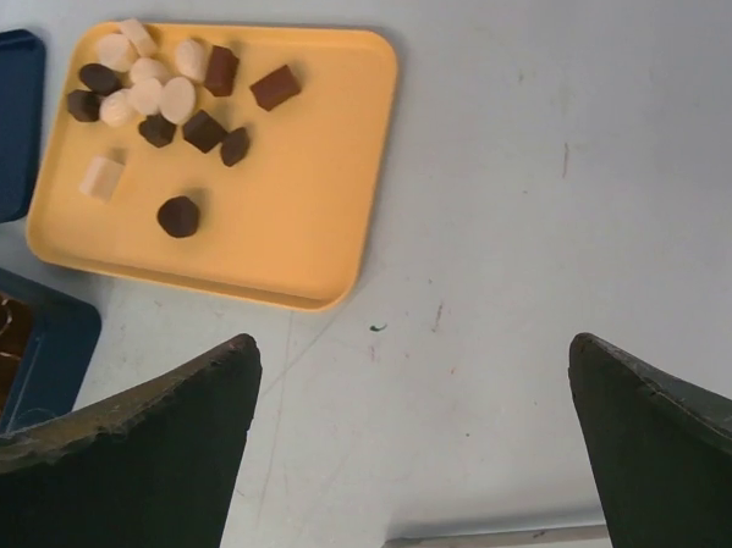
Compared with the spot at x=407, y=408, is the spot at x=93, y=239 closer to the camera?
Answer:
no
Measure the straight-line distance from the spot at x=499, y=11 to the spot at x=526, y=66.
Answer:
about 0.051 meters
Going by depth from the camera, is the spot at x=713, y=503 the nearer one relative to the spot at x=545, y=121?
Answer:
yes
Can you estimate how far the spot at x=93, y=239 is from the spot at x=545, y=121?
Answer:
about 0.384 meters
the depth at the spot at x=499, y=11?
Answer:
about 0.392 meters
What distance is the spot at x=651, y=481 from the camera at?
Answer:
about 0.091 meters
